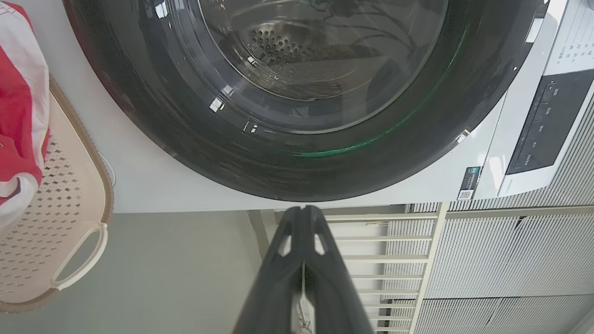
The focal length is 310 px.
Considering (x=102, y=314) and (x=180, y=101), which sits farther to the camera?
(x=102, y=314)

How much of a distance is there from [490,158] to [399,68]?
0.685 ft

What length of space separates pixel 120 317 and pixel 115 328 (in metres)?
0.03

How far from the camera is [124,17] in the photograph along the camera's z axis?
1.112ft

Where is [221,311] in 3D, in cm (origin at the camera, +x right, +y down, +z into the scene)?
(-31.8, 61.3, 124.3)

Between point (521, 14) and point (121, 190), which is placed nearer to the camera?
point (521, 14)

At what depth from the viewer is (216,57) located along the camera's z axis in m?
0.42

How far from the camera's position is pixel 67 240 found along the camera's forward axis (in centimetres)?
43.7

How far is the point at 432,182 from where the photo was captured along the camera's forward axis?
18.95 inches

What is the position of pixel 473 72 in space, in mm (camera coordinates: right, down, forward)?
(199, -107, 343)

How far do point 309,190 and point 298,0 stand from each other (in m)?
0.25

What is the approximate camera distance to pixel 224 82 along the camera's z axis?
1.409 feet

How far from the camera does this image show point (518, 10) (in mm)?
293

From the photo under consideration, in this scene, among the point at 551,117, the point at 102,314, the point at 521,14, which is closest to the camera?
the point at 521,14

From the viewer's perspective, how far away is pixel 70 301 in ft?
1.81

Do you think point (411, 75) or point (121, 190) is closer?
point (411, 75)

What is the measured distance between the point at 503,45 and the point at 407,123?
0.419ft

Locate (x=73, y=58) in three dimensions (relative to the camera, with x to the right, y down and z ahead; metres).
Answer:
(-0.289, -0.140, 0.399)

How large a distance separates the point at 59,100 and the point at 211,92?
0.21 m

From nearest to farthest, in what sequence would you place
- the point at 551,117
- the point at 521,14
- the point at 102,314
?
the point at 521,14 → the point at 551,117 → the point at 102,314

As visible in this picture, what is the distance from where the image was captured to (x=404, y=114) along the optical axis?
38.9 cm

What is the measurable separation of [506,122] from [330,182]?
25.9 centimetres

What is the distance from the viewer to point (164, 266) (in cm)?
87.6
